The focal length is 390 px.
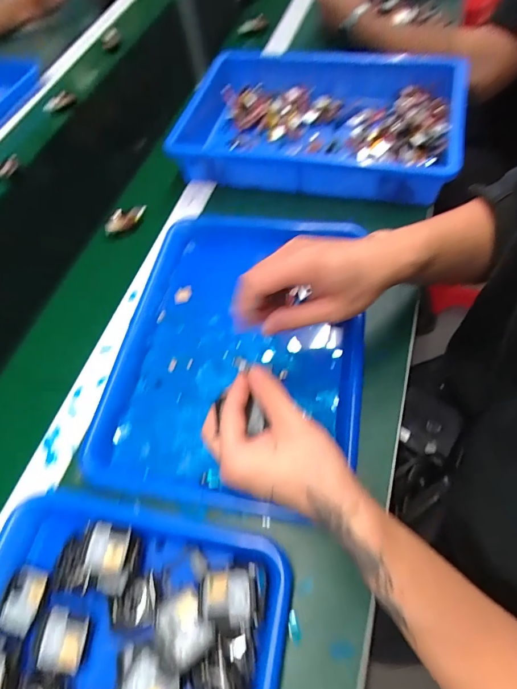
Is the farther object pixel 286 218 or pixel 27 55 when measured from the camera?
pixel 27 55

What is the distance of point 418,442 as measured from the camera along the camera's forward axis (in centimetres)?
44.9

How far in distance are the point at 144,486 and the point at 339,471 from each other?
18.5 cm

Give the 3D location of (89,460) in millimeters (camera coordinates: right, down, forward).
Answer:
(-156, 107, 360)

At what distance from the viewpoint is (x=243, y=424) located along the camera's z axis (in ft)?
0.94

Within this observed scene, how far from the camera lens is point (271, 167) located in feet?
1.62

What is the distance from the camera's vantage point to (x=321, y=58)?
569mm

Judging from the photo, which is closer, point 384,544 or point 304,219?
point 384,544

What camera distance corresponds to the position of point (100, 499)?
34.5 centimetres

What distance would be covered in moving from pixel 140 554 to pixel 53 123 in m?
0.79

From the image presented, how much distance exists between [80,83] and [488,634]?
3.513 feet

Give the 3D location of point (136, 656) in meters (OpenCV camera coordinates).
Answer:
(-0.090, 0.231, 0.290)

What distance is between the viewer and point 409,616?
242 mm

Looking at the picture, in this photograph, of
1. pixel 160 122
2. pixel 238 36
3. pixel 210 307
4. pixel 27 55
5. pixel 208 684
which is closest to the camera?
pixel 208 684

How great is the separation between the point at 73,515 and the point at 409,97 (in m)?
0.68

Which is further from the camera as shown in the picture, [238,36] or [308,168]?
[238,36]

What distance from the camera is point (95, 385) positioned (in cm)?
42.7

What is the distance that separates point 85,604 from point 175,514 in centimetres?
9.5

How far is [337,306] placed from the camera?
0.31 metres

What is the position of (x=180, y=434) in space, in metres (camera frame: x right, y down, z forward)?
(-0.077, 0.089, 0.387)

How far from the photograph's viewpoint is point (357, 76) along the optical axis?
0.59 meters

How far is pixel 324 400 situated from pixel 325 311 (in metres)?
0.12

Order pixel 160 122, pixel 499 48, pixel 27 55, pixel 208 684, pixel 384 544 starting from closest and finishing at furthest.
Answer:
pixel 384 544
pixel 208 684
pixel 499 48
pixel 27 55
pixel 160 122
